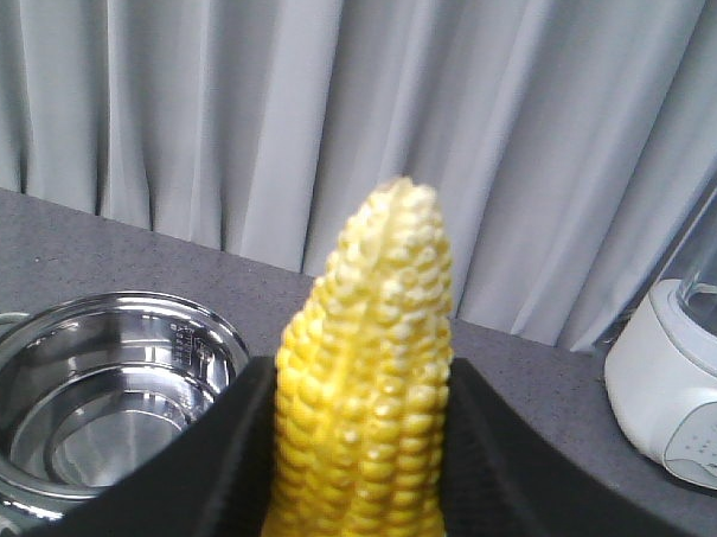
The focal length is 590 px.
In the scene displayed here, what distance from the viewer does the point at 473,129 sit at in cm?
75.7

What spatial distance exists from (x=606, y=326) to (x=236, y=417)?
2.739 feet

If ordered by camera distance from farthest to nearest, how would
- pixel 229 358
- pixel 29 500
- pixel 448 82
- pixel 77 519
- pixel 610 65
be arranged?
pixel 448 82 → pixel 610 65 → pixel 229 358 → pixel 29 500 → pixel 77 519

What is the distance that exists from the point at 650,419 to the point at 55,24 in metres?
0.900

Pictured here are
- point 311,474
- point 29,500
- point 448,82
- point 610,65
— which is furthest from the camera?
point 448,82

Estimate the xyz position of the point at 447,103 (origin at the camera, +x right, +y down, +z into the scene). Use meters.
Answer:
(0.116, -0.215, 0.757)

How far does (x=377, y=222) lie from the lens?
105 mm

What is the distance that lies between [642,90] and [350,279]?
27.40 inches

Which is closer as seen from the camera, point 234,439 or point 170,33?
point 234,439

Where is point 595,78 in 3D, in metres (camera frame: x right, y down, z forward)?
(0.283, -0.227, 0.698)

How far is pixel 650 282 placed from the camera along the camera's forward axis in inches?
30.83

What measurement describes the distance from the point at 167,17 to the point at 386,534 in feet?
2.625

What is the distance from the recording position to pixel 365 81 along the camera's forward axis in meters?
0.758

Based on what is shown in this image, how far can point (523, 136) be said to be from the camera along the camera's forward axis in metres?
0.742

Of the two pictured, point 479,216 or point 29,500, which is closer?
point 29,500

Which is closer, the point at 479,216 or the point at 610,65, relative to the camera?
the point at 610,65

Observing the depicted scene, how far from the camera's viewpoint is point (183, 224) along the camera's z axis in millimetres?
923

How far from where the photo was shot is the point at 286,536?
111 millimetres

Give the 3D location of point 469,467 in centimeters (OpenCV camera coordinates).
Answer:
(1.7, 3.1, 9.1)

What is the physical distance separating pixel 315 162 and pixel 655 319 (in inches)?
18.59

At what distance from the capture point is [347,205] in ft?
2.806

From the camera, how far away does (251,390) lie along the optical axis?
4.05 inches

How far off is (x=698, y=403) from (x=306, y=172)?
1.802 feet
